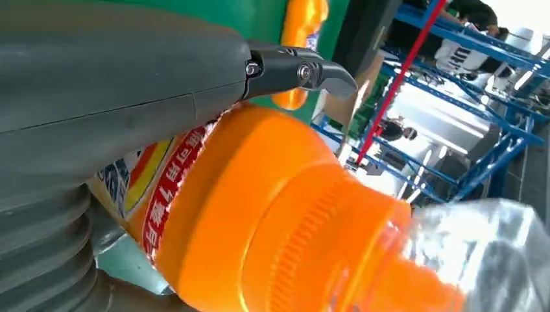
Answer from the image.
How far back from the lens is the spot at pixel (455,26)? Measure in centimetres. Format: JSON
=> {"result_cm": 183.4}
